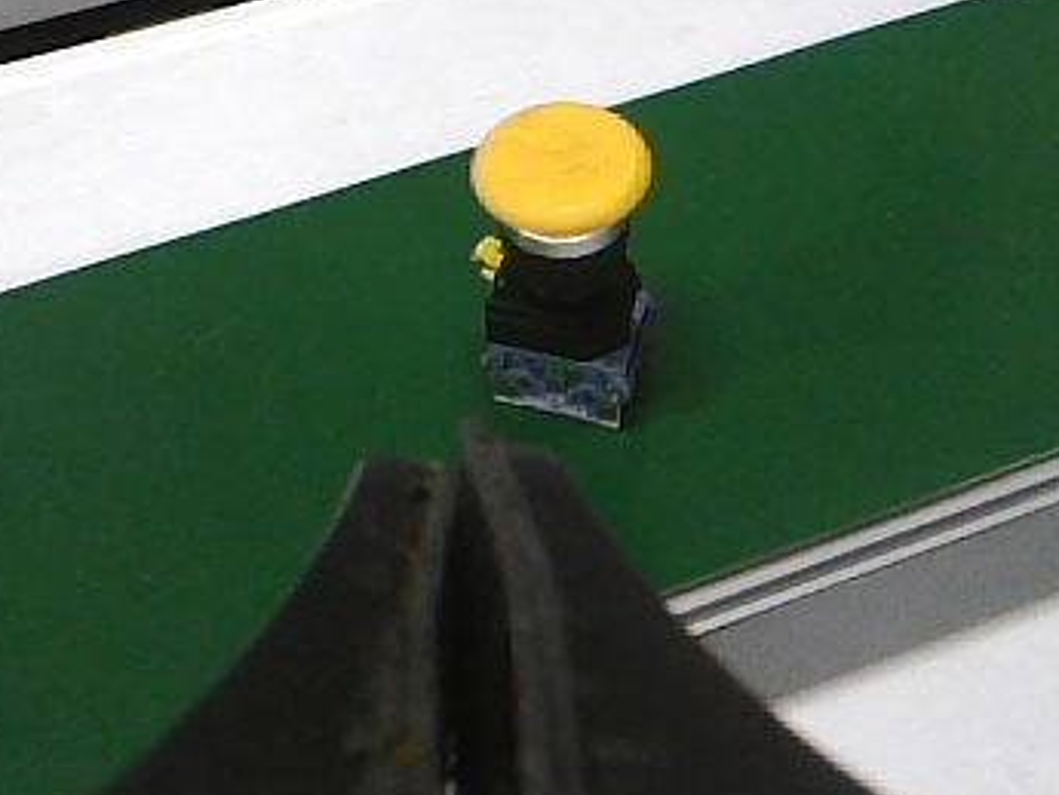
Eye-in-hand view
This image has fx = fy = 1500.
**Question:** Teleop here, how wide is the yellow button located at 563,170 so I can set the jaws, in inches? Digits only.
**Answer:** 1.5

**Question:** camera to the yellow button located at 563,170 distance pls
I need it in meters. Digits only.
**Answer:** 0.315

